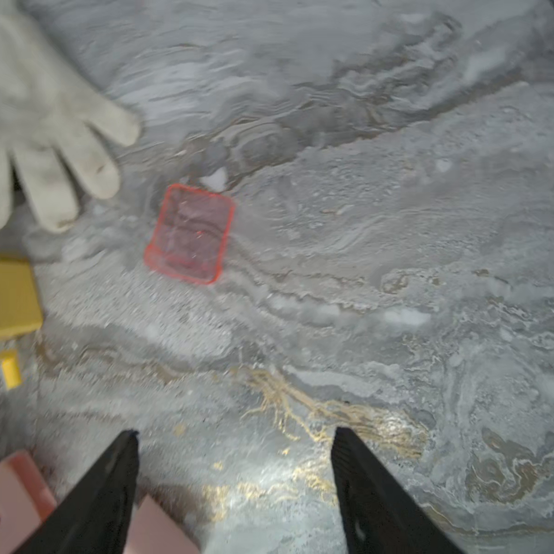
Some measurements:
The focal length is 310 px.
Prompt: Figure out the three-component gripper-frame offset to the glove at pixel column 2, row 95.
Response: Go 19.4 cm to the left, 9.4 cm up and 21.8 cm forward.

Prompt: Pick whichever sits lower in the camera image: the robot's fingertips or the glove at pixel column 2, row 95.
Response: The robot's fingertips are lower in the camera image.

